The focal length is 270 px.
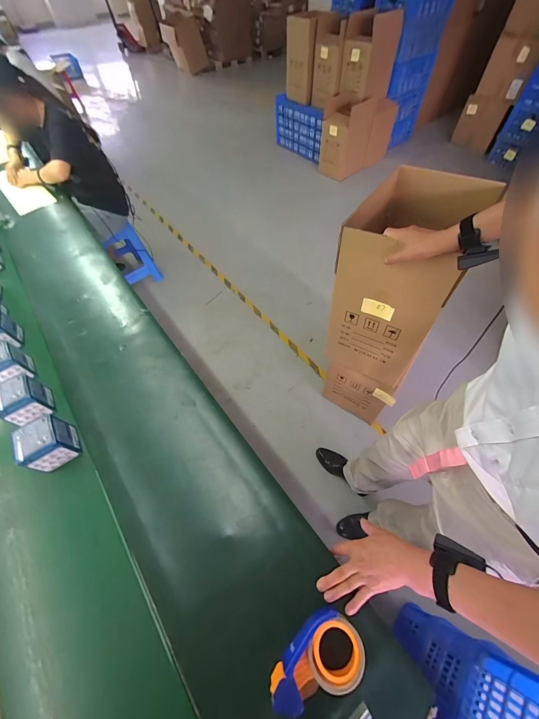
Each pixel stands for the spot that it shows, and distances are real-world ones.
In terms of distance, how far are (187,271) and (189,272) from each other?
0.063ft

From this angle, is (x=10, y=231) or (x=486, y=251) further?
(x=10, y=231)

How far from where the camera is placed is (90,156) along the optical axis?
1.40m

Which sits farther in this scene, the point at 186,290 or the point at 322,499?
the point at 186,290

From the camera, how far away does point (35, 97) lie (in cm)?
125.2

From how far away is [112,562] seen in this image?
58.4cm

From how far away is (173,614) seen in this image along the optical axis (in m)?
0.48

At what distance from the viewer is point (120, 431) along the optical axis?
0.67 metres

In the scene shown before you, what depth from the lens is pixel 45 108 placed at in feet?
4.25

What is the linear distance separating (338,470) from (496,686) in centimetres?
70.9

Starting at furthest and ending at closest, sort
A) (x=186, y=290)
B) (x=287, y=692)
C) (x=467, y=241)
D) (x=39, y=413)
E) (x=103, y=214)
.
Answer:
1. (x=186, y=290)
2. (x=103, y=214)
3. (x=39, y=413)
4. (x=467, y=241)
5. (x=287, y=692)

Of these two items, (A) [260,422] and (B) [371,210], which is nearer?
(B) [371,210]

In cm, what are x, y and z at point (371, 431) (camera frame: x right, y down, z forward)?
(49.8, 35.2, 133.5)

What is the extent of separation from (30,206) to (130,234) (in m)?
0.48

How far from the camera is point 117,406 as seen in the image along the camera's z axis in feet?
2.29

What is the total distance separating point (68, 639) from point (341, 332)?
988mm

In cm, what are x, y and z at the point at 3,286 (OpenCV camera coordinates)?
(-98.2, -26.9, 100.7)

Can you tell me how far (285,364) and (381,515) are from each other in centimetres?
86.9

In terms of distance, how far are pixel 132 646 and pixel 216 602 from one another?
19.7 cm

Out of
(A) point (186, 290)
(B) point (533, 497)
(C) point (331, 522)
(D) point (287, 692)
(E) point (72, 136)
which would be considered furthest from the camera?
(A) point (186, 290)

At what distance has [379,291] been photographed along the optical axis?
757mm

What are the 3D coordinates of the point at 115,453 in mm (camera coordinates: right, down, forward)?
(-361, 220, 639)

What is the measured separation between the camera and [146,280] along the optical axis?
82.48 inches
